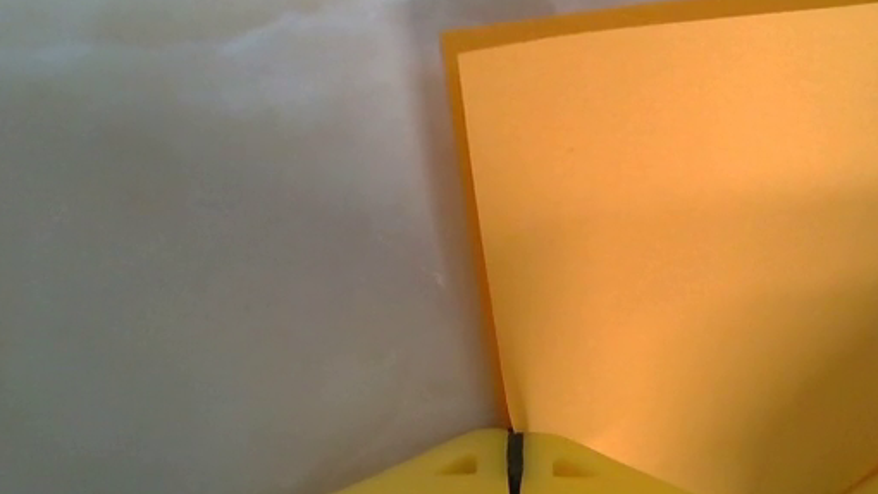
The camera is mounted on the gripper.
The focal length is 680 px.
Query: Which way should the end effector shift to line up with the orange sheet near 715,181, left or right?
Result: Right.
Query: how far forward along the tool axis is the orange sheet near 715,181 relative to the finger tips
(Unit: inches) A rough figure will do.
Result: 1 in.
